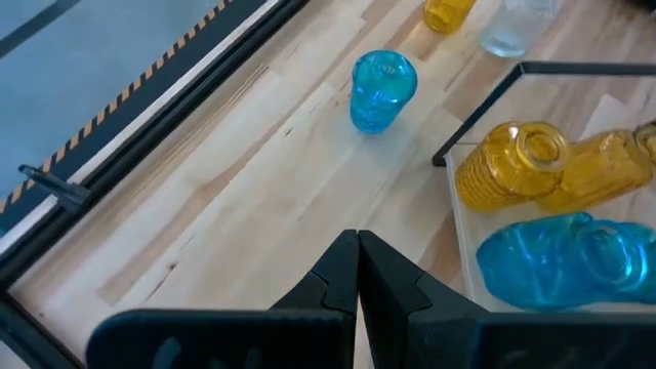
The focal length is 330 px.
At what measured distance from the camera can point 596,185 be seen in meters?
0.287

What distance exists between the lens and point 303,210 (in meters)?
0.379

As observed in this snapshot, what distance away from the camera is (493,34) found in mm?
452

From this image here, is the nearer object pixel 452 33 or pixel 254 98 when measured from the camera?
pixel 254 98

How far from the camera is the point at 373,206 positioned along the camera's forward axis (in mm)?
387

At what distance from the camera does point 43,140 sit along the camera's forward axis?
1268mm

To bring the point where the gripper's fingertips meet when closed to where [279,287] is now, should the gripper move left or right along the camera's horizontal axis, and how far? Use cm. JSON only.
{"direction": "left", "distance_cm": 6.4}

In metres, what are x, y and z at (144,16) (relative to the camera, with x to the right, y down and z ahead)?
(-0.836, -0.765, 1.477)

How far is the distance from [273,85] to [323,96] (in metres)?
0.066

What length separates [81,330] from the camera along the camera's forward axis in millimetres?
326

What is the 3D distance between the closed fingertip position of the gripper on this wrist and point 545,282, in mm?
196

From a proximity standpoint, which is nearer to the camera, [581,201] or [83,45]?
[581,201]

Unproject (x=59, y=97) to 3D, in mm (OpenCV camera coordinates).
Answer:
(-1091, -360, 1326)

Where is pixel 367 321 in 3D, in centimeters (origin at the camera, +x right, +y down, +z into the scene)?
(1.0, 3.5, 8.7)

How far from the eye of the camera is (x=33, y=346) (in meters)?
0.309

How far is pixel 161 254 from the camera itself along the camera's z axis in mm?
352

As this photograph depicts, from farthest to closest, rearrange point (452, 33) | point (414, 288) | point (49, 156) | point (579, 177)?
point (49, 156)
point (452, 33)
point (579, 177)
point (414, 288)

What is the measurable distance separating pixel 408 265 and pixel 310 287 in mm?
25

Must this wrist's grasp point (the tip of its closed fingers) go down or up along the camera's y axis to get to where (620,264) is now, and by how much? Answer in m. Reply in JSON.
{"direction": "down", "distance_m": 0.031}

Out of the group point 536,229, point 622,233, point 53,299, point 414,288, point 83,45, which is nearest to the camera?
point 414,288

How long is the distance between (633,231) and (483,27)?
0.374m

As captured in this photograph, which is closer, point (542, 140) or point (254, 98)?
point (542, 140)

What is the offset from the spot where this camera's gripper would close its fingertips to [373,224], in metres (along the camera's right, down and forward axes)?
(0.040, 0.024, 0.271)

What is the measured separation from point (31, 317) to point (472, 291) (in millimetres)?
435

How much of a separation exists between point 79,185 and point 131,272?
0.107 meters

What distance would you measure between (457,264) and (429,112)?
194 mm

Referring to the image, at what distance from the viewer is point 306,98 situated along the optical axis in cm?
42.1
